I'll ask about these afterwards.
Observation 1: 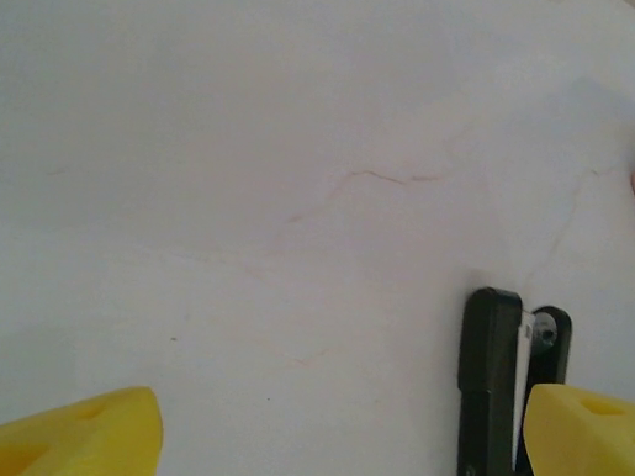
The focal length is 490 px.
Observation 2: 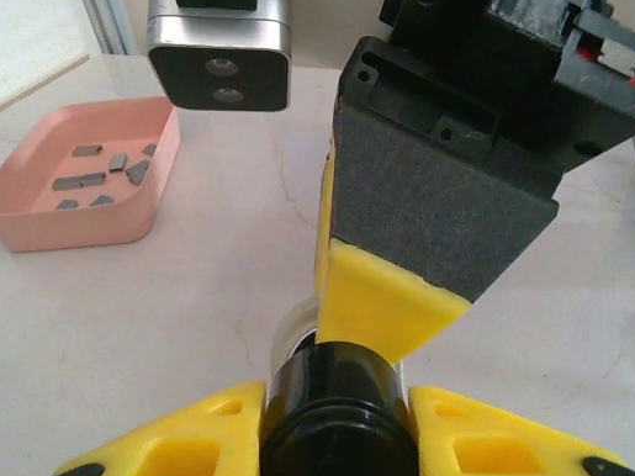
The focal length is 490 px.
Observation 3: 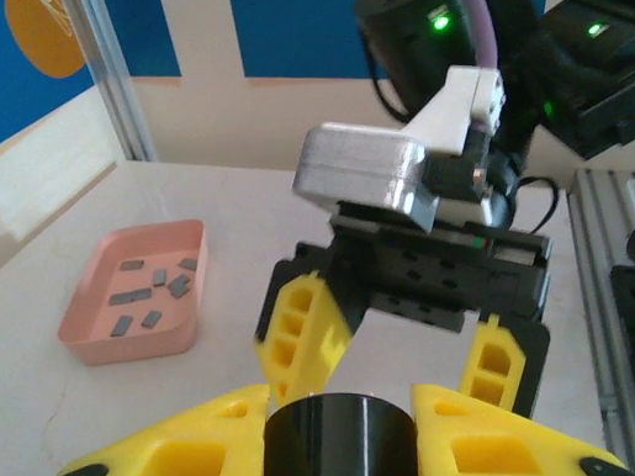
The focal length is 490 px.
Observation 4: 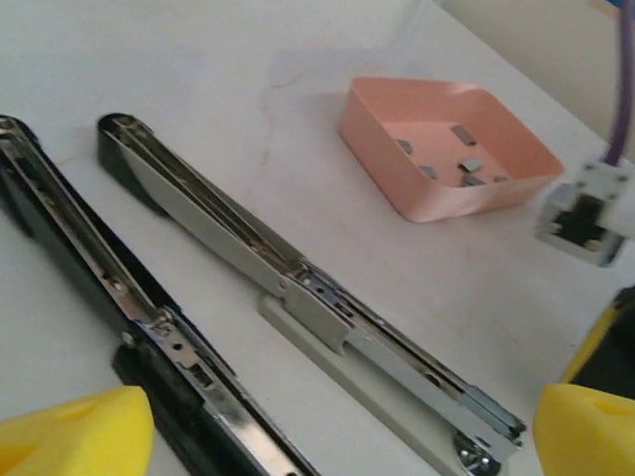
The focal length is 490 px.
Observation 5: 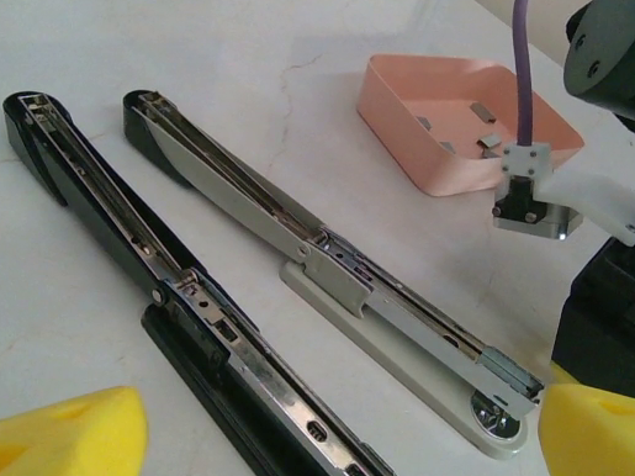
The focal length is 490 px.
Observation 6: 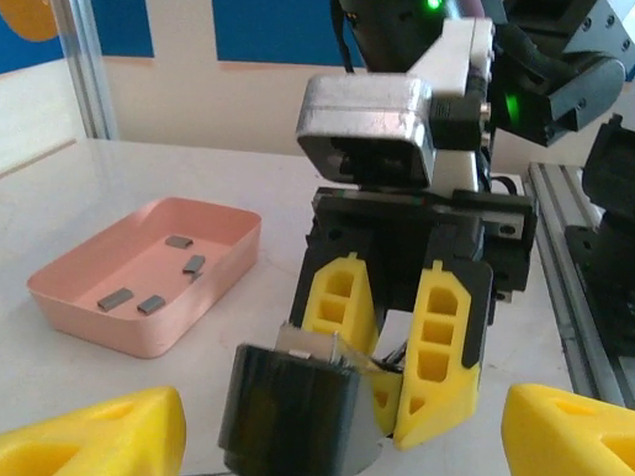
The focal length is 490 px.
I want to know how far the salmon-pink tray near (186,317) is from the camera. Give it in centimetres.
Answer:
about 38.9 cm
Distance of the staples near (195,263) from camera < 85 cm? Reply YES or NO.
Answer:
YES
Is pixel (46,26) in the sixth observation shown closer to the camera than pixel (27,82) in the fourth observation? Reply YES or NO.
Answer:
NO
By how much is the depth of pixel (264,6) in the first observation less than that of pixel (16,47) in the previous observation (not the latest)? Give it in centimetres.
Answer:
4.2 cm
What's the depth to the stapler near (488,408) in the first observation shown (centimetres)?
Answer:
about 26.8 cm
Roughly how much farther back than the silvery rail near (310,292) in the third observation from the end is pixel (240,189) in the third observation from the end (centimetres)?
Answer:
about 7.4 cm
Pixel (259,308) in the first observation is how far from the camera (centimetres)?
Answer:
about 24.1 cm
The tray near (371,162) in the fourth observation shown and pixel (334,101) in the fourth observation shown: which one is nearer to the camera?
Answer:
the tray near (371,162) in the fourth observation shown
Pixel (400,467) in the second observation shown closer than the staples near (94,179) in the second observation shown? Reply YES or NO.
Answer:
YES
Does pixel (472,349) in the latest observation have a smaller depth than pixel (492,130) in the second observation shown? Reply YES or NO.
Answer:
NO
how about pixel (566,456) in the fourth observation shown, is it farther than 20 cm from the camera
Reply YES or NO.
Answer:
NO
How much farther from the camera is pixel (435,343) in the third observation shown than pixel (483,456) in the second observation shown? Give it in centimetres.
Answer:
39.7 cm
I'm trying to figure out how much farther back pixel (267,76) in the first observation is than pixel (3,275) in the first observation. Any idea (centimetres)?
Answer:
about 7.8 cm
